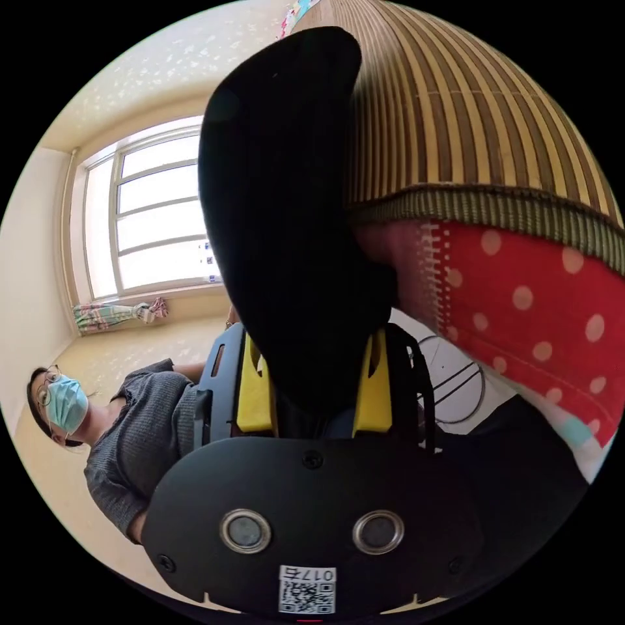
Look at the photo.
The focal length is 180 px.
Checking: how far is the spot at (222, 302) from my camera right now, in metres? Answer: 1.568m
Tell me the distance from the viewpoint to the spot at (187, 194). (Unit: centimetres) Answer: 119.1cm
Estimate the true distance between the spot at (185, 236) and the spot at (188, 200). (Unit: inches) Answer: 13.2in
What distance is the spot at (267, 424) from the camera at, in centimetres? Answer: 6.0cm
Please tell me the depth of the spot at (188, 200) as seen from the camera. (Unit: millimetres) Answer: 1211mm
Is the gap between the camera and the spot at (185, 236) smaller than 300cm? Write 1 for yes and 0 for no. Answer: 1
